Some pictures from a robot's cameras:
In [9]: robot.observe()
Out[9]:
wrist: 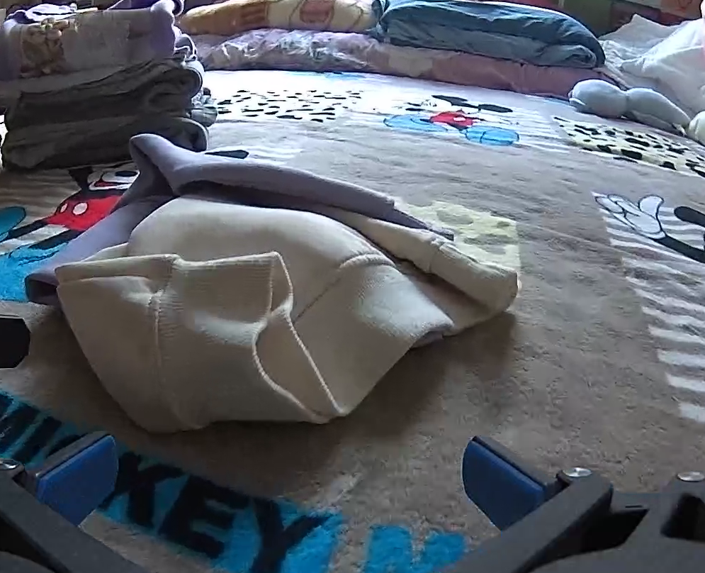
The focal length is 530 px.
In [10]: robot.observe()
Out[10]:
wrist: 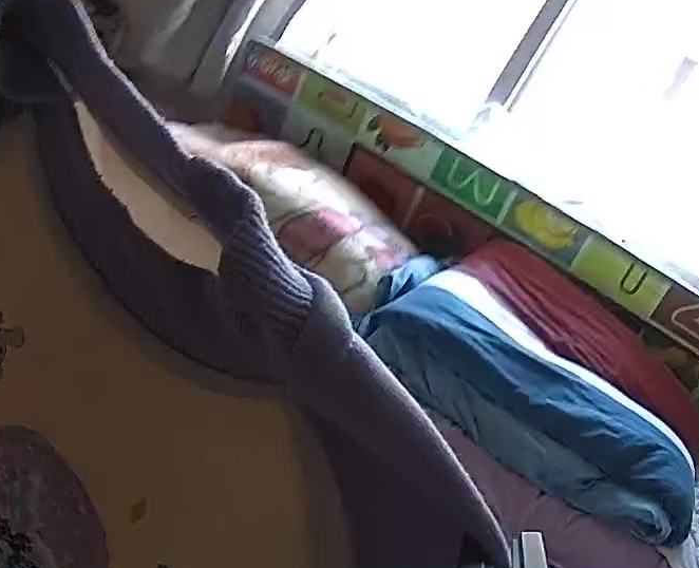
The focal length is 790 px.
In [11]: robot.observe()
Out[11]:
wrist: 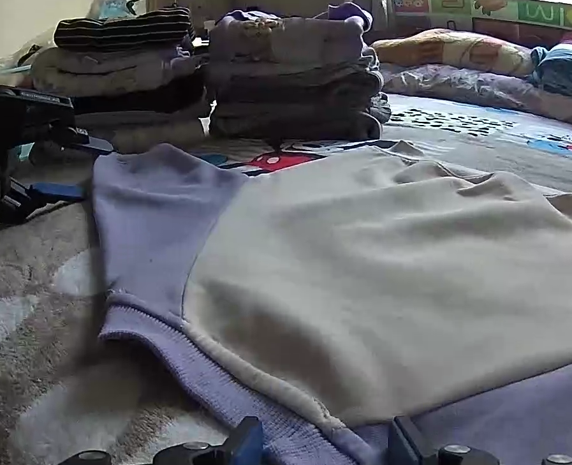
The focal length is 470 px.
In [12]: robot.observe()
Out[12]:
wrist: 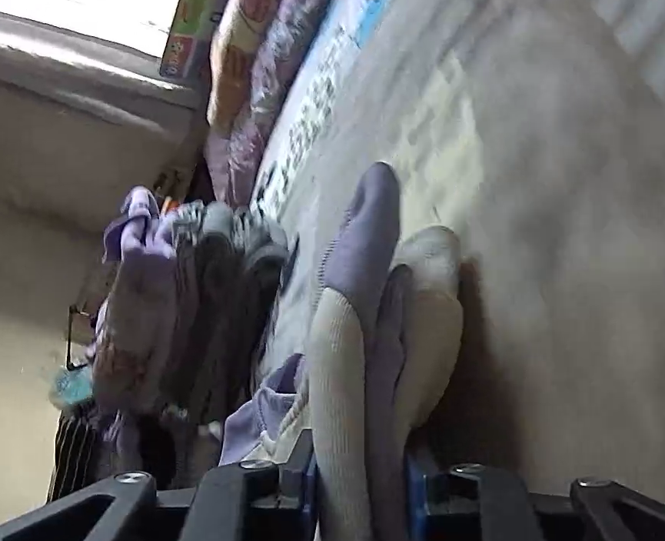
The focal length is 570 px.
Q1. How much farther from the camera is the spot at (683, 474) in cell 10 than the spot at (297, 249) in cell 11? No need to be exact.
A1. 29 in

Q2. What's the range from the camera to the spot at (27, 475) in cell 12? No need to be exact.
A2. 68 in

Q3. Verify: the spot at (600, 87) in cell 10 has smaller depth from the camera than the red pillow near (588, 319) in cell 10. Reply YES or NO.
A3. NO

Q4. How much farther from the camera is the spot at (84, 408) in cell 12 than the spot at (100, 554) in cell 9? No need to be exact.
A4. 24 in

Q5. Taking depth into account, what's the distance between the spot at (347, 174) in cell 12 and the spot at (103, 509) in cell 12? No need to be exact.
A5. 15 in

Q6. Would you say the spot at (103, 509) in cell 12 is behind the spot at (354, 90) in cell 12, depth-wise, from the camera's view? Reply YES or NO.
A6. NO

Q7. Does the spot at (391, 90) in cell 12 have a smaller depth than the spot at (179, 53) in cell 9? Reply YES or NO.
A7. YES

